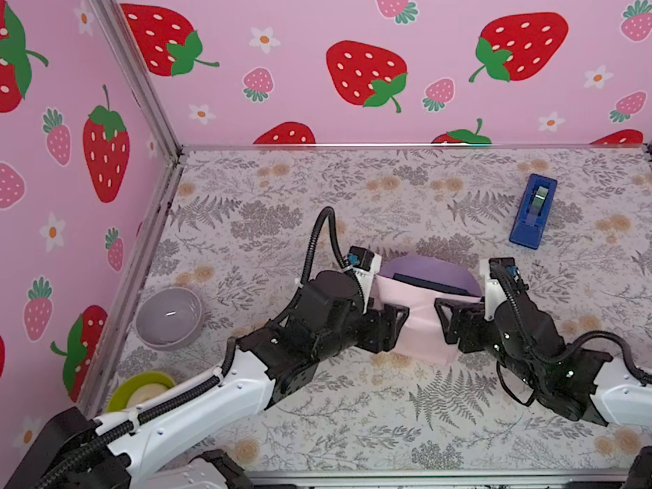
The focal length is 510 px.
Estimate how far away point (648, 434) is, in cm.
82.9
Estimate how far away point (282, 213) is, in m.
1.119
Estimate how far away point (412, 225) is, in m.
1.096
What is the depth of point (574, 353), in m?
0.659
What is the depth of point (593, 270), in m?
1.029
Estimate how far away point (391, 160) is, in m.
1.224
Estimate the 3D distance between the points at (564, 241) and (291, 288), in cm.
57.1
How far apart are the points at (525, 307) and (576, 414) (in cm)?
13.6
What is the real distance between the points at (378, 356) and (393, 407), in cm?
9.0
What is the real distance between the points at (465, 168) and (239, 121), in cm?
55.2
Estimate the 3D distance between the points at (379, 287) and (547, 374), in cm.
28.2
